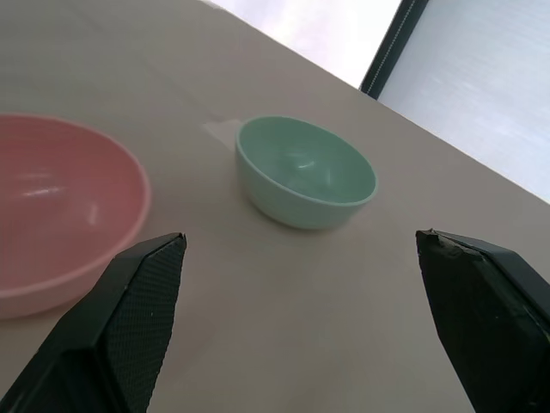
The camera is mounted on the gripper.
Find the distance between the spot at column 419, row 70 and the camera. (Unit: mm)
The spot at column 419, row 70 sits about 783 mm away.

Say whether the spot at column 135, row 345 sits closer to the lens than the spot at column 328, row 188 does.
yes

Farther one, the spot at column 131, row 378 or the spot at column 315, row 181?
That's the spot at column 315, row 181.

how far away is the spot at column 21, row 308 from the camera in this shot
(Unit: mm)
158 mm from the camera.

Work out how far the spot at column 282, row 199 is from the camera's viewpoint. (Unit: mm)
Approximately 254 mm.

